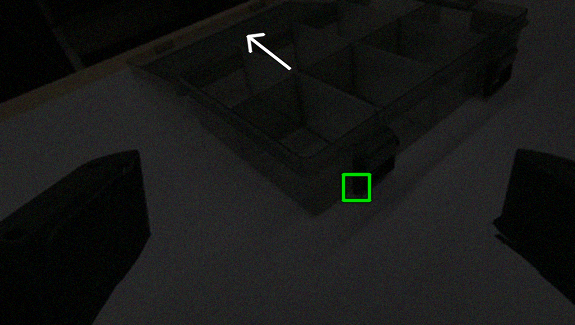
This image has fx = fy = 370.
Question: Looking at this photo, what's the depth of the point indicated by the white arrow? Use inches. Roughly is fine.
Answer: I'd estimate 14 in.

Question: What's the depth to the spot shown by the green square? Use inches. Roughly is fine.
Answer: The depth is 7 in.

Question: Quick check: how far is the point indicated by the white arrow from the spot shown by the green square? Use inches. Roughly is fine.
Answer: Close to 9 in.

